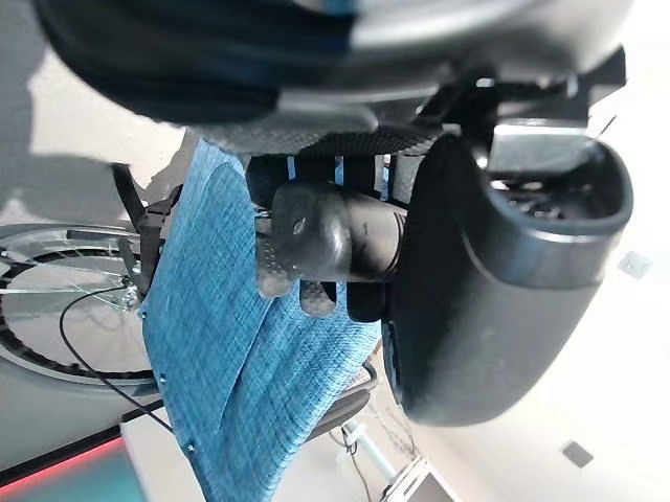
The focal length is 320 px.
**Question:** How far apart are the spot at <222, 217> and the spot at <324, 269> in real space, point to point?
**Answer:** 27.3 cm

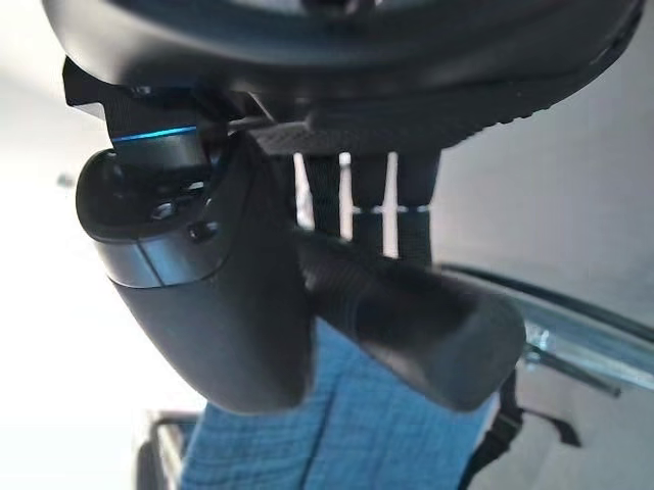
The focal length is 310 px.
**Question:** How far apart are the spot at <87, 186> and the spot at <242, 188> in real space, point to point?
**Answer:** 3.0 cm

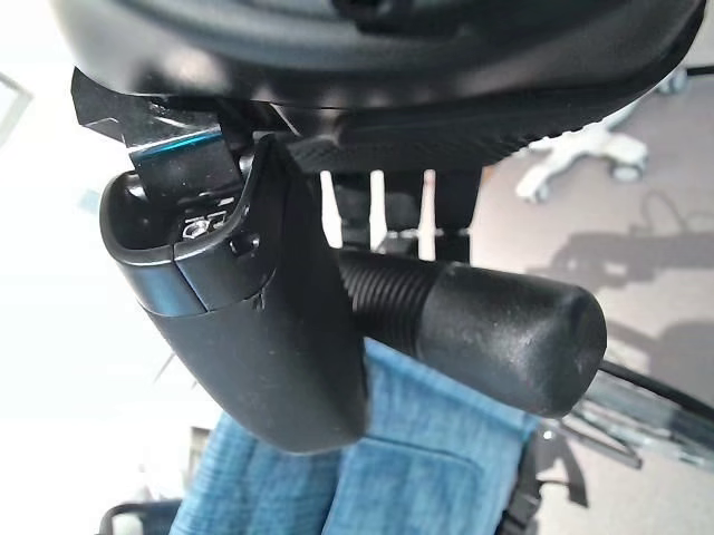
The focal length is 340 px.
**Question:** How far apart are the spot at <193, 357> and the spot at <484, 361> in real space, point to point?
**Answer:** 6.1 cm

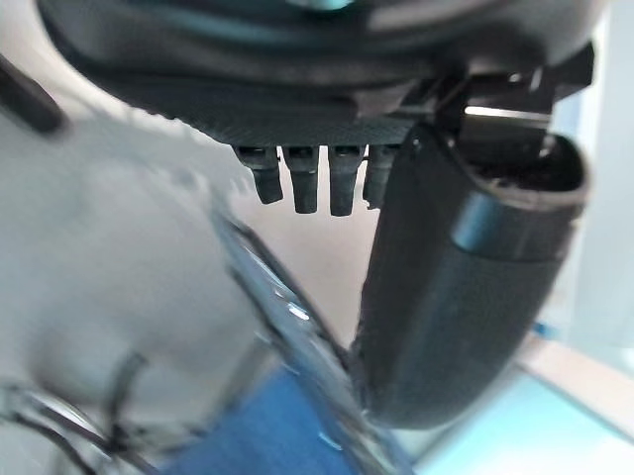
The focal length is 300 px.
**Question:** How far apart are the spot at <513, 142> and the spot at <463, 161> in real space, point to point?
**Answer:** 0.9 cm

